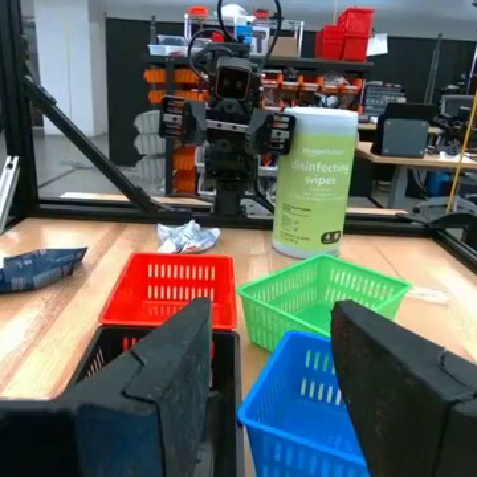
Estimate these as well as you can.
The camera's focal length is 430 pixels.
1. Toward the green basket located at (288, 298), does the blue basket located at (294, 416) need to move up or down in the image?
Up
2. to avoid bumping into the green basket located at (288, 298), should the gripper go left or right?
Left
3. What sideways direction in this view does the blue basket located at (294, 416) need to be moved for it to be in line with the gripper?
Left
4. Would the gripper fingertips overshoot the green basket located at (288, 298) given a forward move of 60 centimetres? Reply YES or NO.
YES
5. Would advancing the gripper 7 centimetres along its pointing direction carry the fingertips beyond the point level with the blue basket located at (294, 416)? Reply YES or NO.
NO
